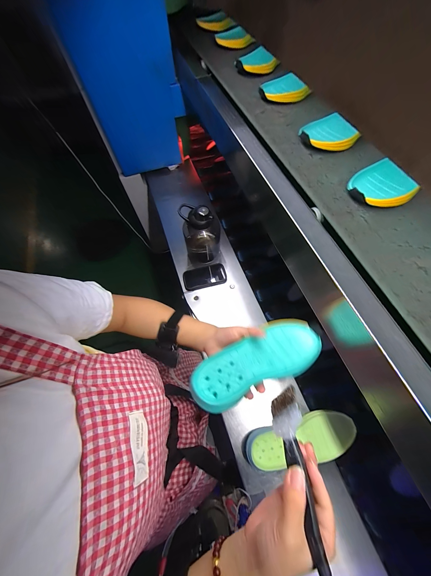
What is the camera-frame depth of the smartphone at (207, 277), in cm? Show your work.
Edge pixels: (183, 282), (225, 272)
Physical size across the view ≈ 16.3 cm
Size in the image = √((225 - 183)² + (282 - 272)²) = 43 px
Focal length ≈ 210 px
Distance = focal length × physical size / size in the image = 210 × 16.3 / 43 = 79.6 cm
